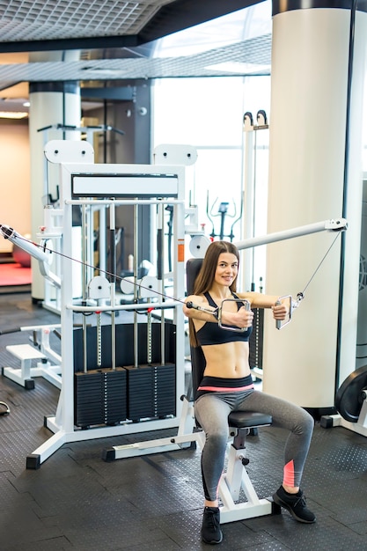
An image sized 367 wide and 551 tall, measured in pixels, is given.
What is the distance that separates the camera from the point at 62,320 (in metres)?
3.88

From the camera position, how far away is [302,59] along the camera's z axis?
13.5 feet

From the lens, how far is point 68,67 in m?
6.74

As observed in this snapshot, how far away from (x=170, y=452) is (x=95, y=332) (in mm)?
774

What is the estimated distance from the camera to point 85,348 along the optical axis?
12.9ft

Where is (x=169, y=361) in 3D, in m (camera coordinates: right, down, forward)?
(-0.08, 0.49, 4.15)

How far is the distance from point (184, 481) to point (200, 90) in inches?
226

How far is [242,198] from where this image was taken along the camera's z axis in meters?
5.24

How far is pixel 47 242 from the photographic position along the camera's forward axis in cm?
433

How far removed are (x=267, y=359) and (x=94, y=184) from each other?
4.99 feet

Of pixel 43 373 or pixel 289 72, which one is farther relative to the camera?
pixel 43 373

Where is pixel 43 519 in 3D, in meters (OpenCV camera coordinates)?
(-0.58, 1.01, 3.00)

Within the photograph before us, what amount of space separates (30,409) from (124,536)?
1868 millimetres

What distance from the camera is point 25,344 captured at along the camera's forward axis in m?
6.13

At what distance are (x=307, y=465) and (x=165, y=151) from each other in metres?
1.83

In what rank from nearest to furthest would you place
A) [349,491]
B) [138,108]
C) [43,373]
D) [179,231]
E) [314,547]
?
[314,547], [349,491], [179,231], [43,373], [138,108]

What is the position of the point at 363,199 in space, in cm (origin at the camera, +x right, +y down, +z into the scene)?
(111, -47, 450)

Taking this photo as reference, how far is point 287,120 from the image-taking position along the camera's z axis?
420 cm

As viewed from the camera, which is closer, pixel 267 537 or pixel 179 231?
pixel 267 537

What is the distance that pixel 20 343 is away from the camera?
644cm

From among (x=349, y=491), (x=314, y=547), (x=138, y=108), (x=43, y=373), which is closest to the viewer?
(x=314, y=547)

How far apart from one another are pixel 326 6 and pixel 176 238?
1546 millimetres

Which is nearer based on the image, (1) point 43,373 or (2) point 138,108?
(1) point 43,373
